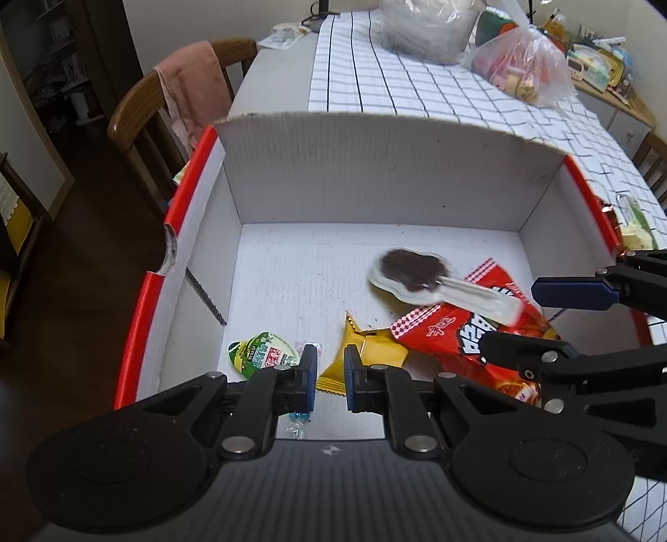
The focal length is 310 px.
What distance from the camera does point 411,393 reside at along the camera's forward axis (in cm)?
8.2

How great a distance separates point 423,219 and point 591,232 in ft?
0.492

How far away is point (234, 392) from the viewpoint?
0.295 ft

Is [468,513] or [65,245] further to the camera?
[65,245]

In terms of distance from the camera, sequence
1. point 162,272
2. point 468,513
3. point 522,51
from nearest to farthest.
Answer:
point 468,513 < point 162,272 < point 522,51

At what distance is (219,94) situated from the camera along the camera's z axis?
1.971ft

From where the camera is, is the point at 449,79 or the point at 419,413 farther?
the point at 449,79

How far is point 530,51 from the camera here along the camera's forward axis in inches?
14.71

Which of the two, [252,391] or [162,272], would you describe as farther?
[162,272]

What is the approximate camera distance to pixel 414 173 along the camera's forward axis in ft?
0.748

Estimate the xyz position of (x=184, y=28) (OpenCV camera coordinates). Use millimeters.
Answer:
(-462, -788, 670)

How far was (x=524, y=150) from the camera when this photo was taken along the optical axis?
0.194 meters

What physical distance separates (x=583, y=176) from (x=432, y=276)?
15.1cm

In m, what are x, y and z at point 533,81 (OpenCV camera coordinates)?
(0.390, -0.377, 0.414)

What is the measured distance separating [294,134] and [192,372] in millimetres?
170

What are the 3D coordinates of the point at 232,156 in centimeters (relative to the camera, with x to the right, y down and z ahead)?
(-7.3, -9.0, 21.3)

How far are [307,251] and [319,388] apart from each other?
0.378 ft

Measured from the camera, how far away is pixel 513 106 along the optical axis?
422 mm

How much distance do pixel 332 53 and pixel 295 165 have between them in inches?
17.57

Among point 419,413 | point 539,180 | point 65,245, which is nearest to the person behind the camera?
point 419,413

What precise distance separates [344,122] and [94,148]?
94.40 inches

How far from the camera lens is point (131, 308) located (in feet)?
3.326

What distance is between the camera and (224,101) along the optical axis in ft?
2.035
